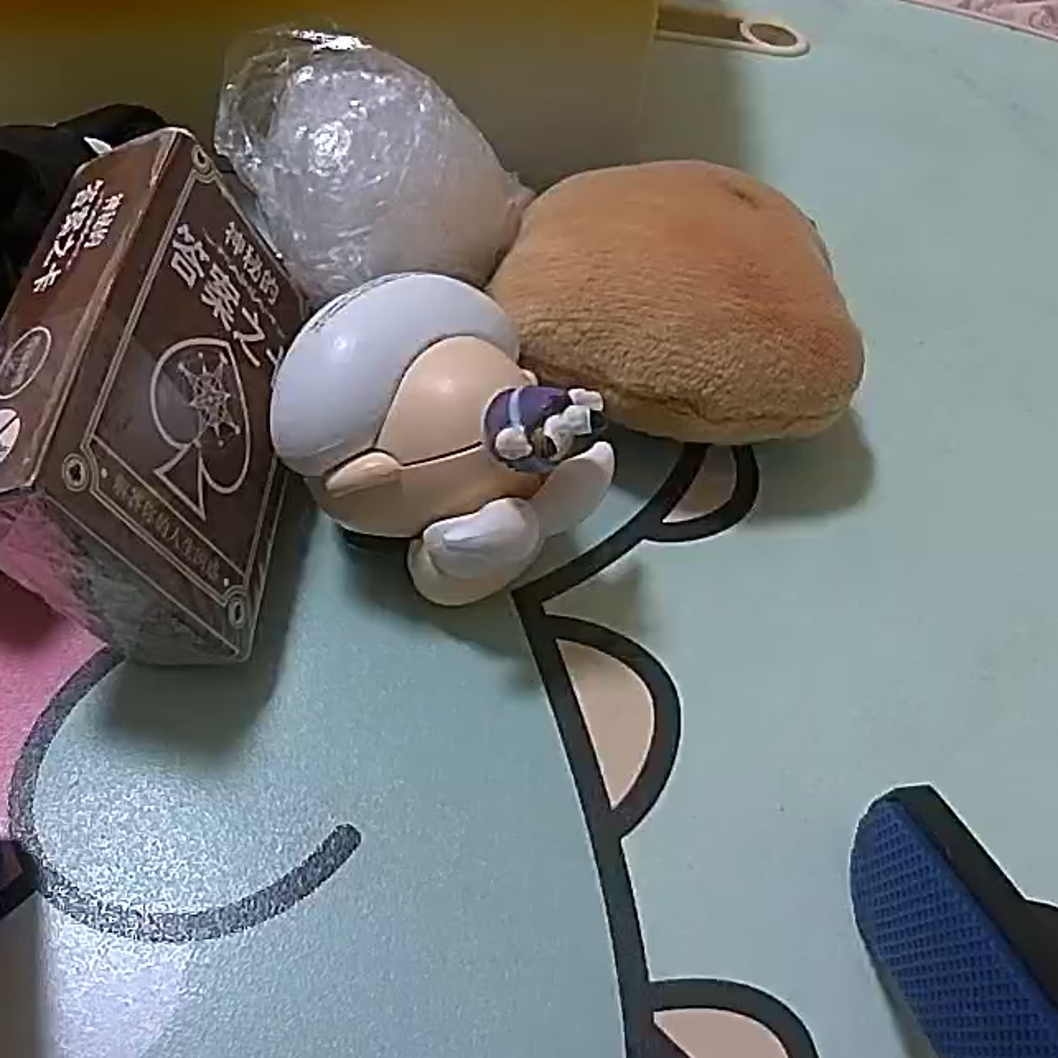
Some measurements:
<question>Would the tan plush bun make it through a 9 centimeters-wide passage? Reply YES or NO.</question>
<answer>YES.</answer>
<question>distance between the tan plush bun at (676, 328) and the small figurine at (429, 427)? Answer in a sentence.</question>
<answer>The Euclidean distance from the tan plush bun to the small figurine measures 4 centimeters.</answer>
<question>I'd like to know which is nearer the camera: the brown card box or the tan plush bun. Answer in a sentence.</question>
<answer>Weighing the brown card box against the tan plush bun for camera distance, the nearer is the brown card box.</answer>
